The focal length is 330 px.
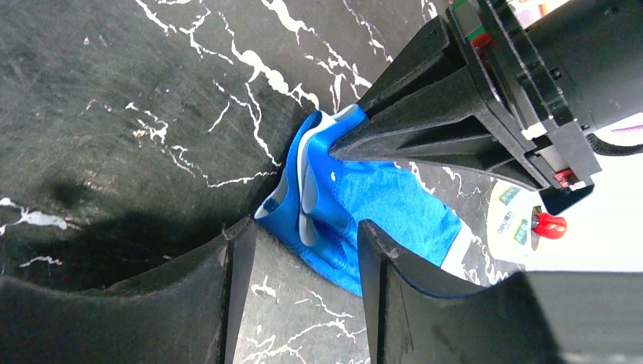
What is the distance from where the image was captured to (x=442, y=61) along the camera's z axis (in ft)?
0.49

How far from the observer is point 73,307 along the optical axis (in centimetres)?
4.3

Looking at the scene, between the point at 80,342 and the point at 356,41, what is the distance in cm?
20.6

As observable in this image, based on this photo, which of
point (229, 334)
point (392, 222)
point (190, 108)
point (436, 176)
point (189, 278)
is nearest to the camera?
point (189, 278)

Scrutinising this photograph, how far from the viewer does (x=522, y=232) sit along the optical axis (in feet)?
1.31

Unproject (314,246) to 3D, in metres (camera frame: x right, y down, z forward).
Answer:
(-0.004, 0.032, 0.164)

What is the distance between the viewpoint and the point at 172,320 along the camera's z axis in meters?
0.07

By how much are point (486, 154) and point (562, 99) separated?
0.06 meters

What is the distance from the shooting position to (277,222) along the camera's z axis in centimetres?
15.4

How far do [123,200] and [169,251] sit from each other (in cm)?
2.6

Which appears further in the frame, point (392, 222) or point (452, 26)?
point (392, 222)

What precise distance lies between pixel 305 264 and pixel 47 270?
113 mm

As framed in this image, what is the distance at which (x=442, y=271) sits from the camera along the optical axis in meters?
0.09

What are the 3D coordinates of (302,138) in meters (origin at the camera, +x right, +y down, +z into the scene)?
(-0.009, -0.022, 0.168)

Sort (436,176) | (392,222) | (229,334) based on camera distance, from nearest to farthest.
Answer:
(229,334) < (392,222) < (436,176)

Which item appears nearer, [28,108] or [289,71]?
[28,108]

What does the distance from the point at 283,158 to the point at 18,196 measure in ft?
0.33

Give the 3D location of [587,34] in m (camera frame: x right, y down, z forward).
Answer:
(0.102, -0.057, 0.126)

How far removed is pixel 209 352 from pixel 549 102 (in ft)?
0.44

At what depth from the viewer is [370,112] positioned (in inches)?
6.71

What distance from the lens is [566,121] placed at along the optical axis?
0.381ft

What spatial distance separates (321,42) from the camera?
0.19 meters

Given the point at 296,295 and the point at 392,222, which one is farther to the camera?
the point at 392,222
